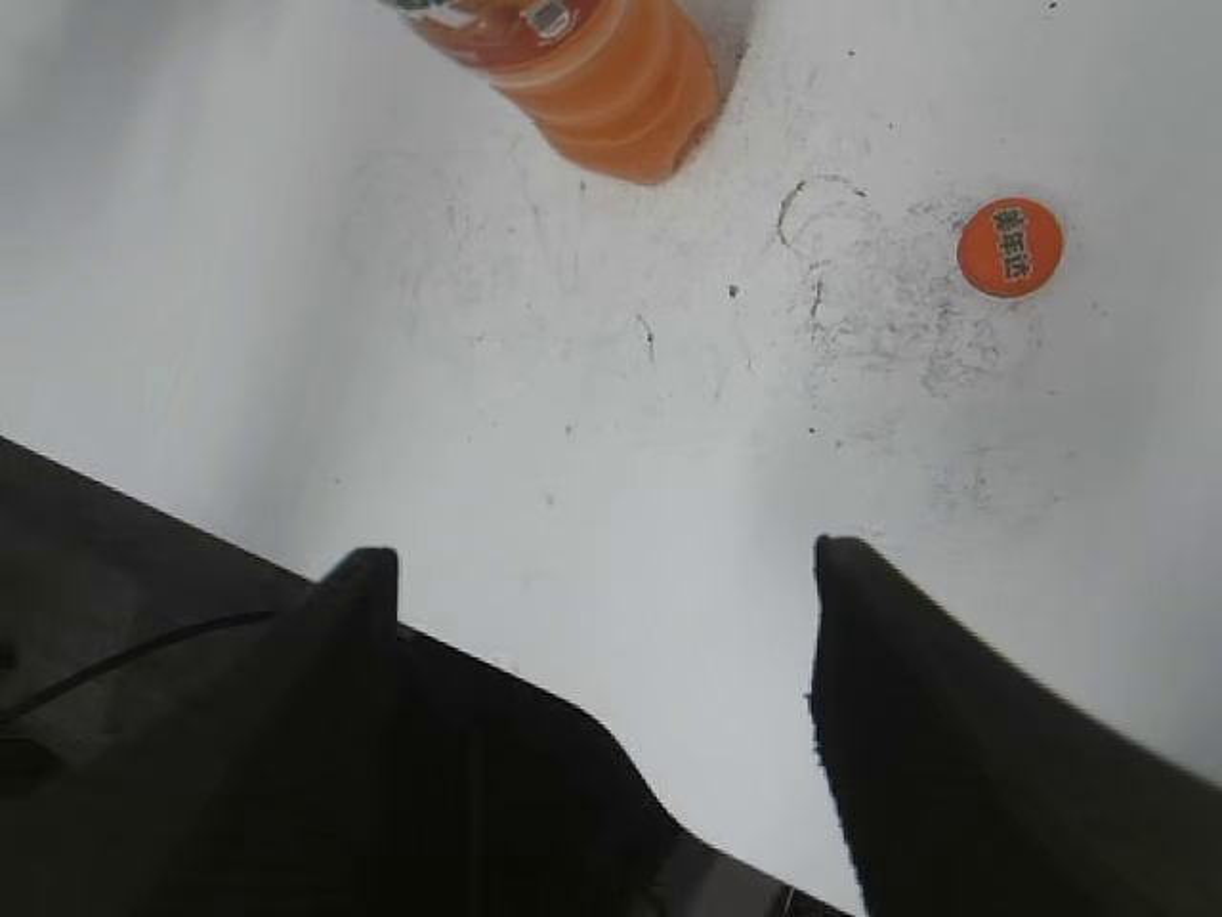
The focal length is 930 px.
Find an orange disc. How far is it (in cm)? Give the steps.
Pixel: (1011, 247)
Edge pixels: (1010, 197), (1010, 297)
Apparent size = 297 - 197 = 100 px
Real size ≈ 3.0 cm
Distance = focal length · real size / apparent size = 930 · 3.0 / 100 = 27.9 cm
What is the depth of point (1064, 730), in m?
0.078
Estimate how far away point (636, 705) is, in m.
0.334
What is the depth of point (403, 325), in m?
0.366
